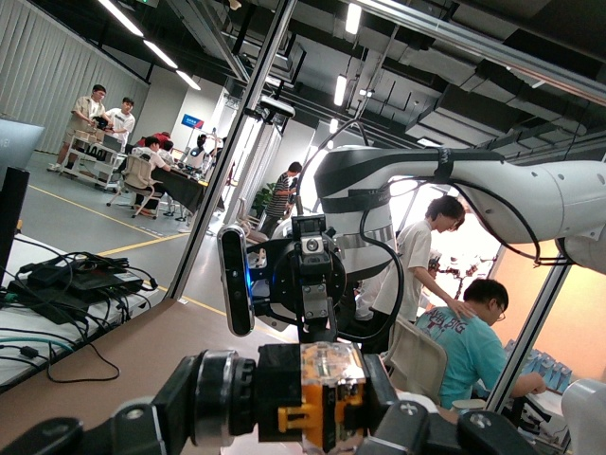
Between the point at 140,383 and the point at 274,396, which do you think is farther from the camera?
the point at 140,383

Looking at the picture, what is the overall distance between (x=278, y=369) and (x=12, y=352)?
83.5 cm

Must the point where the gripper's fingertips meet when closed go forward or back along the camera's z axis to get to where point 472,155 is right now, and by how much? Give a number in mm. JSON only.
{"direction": "forward", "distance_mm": 271}

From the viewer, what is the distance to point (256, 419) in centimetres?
12.8

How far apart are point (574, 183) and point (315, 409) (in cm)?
46.8

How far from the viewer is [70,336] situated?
0.838m

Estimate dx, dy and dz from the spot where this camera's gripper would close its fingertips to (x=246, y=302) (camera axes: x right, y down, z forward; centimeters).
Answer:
(-4.0, -0.1, 14.9)

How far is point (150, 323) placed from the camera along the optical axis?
40.90 inches

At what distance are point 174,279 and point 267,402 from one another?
1.198 m

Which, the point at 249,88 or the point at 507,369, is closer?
the point at 249,88

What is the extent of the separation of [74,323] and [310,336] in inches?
31.75

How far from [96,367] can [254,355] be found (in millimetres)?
446

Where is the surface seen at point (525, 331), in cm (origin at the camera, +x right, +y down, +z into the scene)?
(75.2, 34.1, 124.4)

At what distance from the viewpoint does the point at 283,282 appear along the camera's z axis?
0.328m

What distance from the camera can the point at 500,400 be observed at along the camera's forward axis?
1238 mm

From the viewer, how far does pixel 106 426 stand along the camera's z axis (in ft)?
0.369

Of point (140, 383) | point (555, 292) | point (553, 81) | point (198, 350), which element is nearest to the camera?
point (140, 383)

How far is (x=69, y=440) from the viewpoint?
0.328 ft

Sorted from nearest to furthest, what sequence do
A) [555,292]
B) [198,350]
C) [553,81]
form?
[198,350], [553,81], [555,292]

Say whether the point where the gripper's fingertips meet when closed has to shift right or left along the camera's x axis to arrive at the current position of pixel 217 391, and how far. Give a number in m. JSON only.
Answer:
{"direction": "left", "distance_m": 0.021}

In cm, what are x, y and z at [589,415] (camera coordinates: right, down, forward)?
(53.1, 34.5, 68.3)

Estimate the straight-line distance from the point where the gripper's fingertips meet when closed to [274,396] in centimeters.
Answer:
3.8

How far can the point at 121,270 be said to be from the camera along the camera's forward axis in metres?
1.188

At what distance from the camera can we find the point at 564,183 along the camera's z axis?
0.441 meters

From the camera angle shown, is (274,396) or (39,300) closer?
(274,396)

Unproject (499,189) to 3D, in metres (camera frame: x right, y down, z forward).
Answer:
(0.231, -0.051, 0.436)

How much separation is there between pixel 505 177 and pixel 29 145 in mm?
1087
